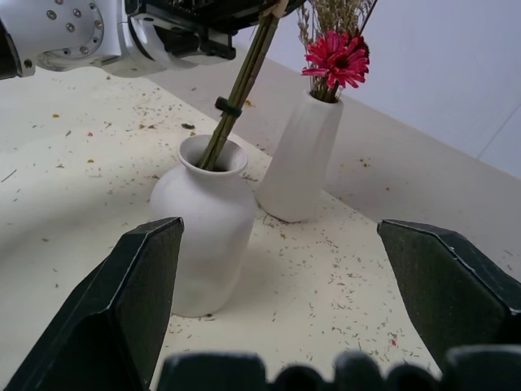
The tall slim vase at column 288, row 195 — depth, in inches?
14.2 in
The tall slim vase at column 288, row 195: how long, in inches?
5.4 in
